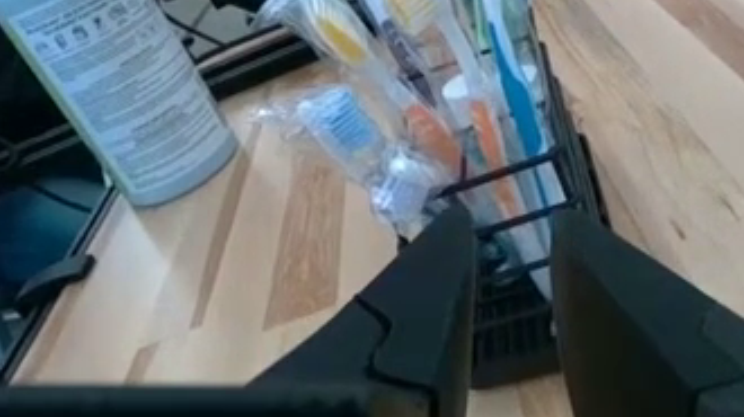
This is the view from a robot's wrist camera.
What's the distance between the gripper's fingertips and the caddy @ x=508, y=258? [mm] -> around 160 millimetres
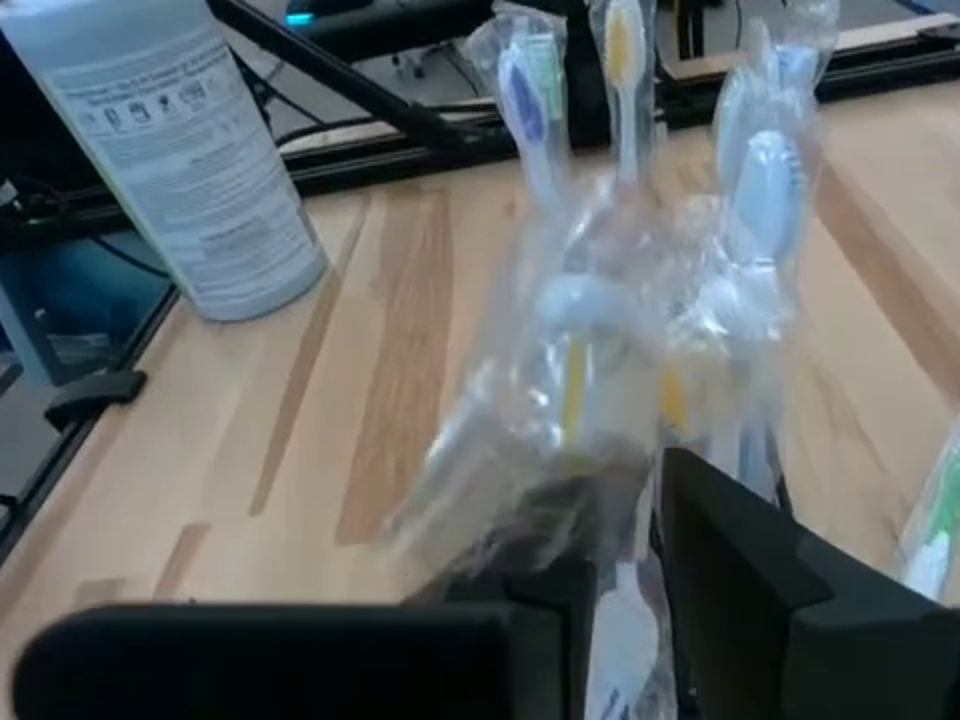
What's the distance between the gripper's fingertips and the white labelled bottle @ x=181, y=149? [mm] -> around 411 millimetres
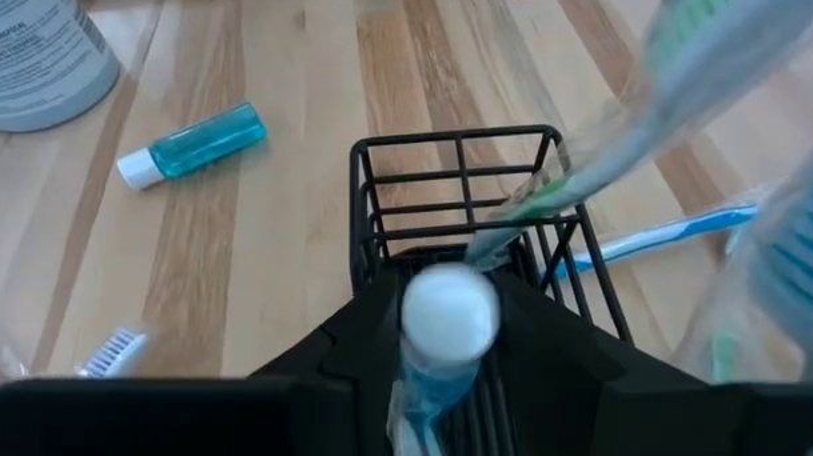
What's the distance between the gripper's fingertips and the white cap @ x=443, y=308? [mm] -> around 16 millimetres
